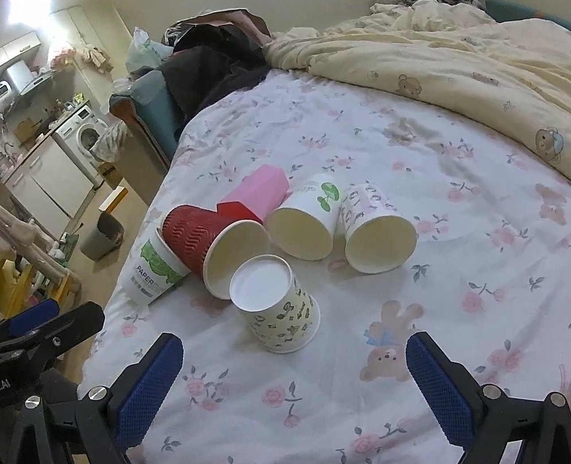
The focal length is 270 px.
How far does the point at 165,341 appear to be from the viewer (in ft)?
0.320

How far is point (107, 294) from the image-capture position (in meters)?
1.160

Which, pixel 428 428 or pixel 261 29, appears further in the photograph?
pixel 261 29

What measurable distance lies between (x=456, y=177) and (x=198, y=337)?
0.371m

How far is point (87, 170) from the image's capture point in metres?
2.154

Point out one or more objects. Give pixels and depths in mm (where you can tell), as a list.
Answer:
- red corrugated paper cup (212,242): 247 mm
- cream bear-print quilt (504,64)
- pink faceted cup (256,193): 324 mm
- floral white bedsheet (504,238): 224 mm

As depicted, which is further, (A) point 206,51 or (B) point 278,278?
(A) point 206,51

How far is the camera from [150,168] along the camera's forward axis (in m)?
0.897

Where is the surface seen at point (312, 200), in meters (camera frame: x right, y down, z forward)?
(0.026, -0.031, 0.268)

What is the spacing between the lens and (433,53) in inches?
16.80

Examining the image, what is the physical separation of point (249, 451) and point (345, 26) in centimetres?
143.7

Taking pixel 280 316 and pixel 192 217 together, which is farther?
pixel 192 217

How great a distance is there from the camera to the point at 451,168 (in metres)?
0.316

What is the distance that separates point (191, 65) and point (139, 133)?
0.356 metres

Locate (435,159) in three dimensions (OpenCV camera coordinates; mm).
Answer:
(210, -107, 338)

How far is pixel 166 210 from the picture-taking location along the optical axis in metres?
0.425

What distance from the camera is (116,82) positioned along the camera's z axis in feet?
2.653

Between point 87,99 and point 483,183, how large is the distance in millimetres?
3392
